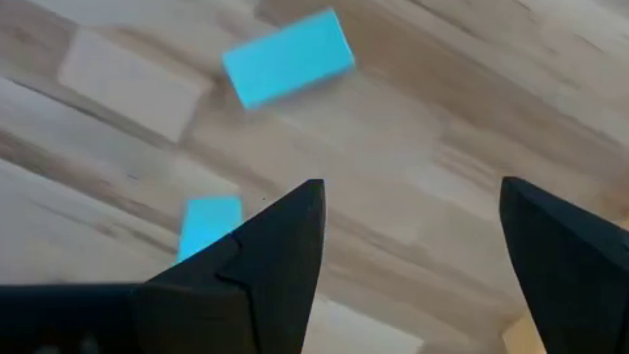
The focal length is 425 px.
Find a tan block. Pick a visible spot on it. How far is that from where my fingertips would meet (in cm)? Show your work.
Where the fingertips would meet: at (418, 194), depth ≈ 10.9 cm
Tan block: at (128, 82), depth ≈ 22.8 cm
Forward = object depth - fingertip depth = 22.8 - 10.9 = 11.9 cm
Right of the fingertips ≈ -14.6 cm
Down from the fingertips ≈ -4.0 cm
Total distance = √(forward² + right² + down²) = √(11.9² + (-14.6)² + (-4.0)²) = 19.3 cm
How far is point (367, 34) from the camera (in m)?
0.228
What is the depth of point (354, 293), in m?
0.259
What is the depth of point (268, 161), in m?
0.240
